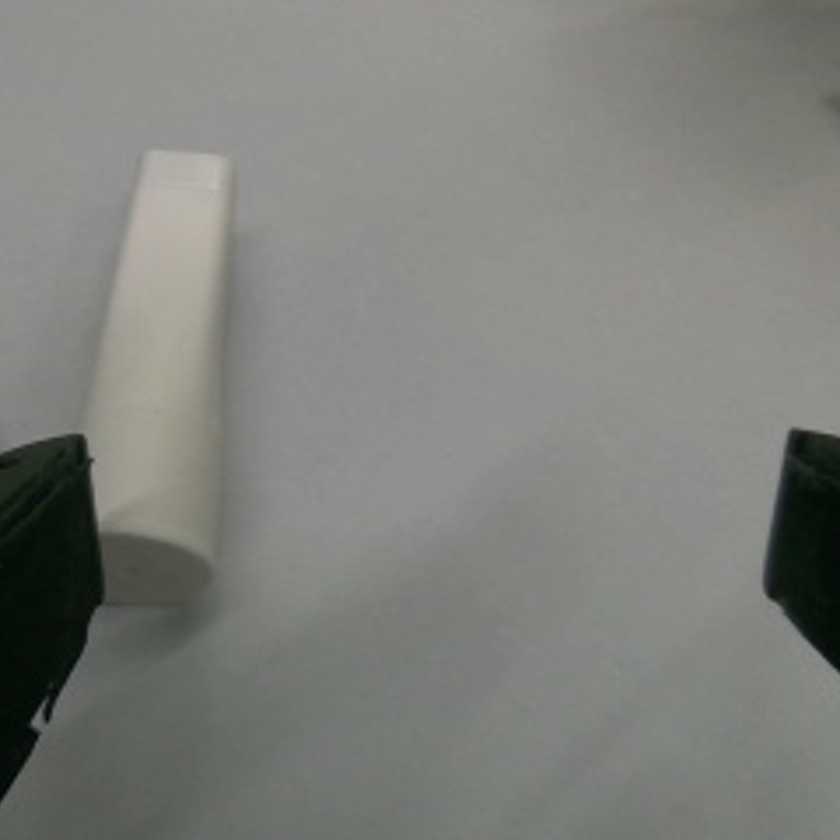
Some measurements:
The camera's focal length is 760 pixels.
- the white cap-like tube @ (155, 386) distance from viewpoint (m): 0.122
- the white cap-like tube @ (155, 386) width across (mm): 20
